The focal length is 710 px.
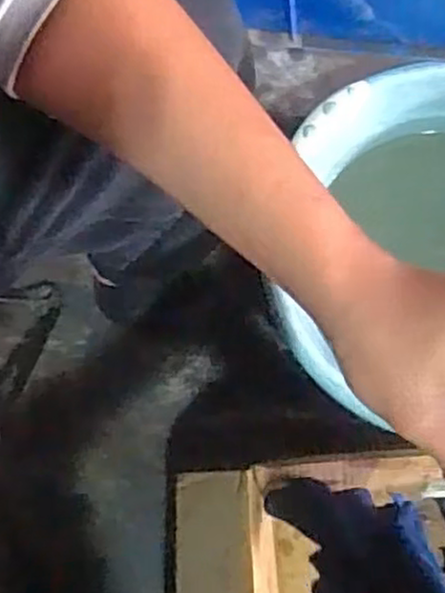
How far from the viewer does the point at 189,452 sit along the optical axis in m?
0.85

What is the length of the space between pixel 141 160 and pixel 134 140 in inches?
0.40

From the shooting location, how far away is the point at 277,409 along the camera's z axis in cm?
83.2

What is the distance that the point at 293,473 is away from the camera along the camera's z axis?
62.5 cm

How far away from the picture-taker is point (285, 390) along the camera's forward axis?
2.730 feet

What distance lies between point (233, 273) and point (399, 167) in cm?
30.8

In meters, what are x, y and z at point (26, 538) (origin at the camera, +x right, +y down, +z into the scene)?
(-0.208, 0.261, 0.845)

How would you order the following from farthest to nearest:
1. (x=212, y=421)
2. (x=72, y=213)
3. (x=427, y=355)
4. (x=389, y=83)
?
(x=212, y=421)
(x=389, y=83)
(x=72, y=213)
(x=427, y=355)

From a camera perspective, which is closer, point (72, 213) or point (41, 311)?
point (72, 213)

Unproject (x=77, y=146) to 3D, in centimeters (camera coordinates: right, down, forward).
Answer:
(-8.3, -8.8, 42.8)

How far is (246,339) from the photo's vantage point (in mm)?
850

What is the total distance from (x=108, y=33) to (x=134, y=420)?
60.4 cm

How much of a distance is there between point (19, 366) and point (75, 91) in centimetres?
59.4

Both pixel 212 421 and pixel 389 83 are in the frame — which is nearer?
pixel 389 83

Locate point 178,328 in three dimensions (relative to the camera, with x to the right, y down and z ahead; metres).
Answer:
(-0.049, 0.037, 0.869)

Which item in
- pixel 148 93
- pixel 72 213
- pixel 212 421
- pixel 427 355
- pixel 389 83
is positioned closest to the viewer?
pixel 427 355

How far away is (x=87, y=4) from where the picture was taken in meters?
0.33

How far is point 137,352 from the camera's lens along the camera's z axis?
2.882ft

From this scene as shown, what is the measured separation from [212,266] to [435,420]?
58.4cm

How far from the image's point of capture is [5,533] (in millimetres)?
847

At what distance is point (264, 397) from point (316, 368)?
6.94 inches

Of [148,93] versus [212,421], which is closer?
[148,93]

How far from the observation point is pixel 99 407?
877mm
